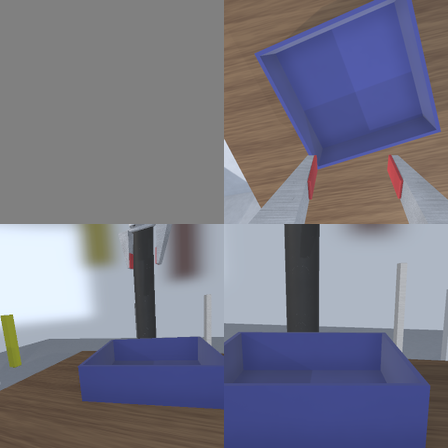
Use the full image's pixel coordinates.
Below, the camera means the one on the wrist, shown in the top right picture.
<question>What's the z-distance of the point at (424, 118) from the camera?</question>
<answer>~0.408 m</answer>
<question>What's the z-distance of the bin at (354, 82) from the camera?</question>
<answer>~0.403 m</answer>
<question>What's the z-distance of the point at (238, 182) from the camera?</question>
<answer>~1.553 m</answer>
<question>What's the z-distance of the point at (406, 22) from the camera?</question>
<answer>~0.314 m</answer>
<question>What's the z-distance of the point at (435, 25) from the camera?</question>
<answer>~0.353 m</answer>
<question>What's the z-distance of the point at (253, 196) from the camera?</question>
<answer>~1.515 m</answer>
